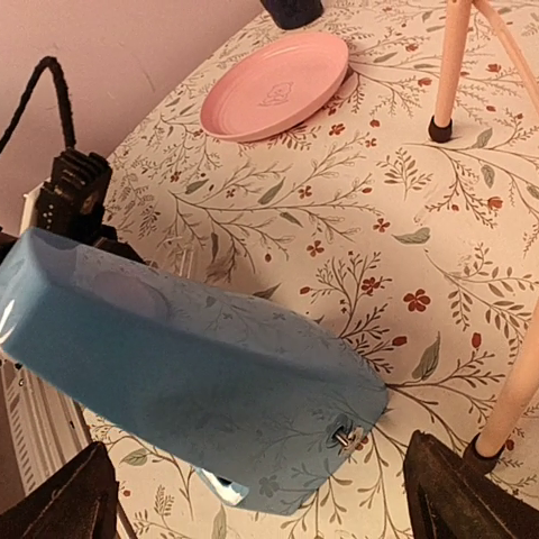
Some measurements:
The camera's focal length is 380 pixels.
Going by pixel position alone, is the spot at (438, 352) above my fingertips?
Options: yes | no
yes

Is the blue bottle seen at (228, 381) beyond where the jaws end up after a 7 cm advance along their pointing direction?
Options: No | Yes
No

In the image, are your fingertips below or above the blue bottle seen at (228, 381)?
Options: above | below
below

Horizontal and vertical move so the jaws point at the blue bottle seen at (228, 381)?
1 cm to the left / 0 cm up.

